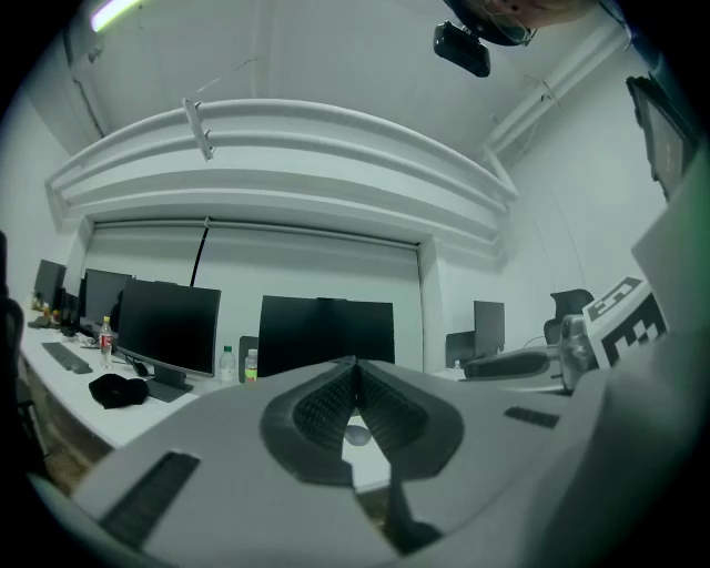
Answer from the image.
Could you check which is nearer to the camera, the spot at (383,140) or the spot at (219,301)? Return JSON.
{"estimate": "spot at (219,301)"}
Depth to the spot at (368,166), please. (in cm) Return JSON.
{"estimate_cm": 110.8}
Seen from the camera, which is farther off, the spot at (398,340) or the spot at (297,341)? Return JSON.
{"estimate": "spot at (398,340)"}
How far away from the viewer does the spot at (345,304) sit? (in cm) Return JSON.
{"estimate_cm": 65.7}
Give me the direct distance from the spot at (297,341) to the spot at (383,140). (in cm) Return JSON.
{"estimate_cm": 159.3}
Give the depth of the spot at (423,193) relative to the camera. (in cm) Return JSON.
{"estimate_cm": 121.1}
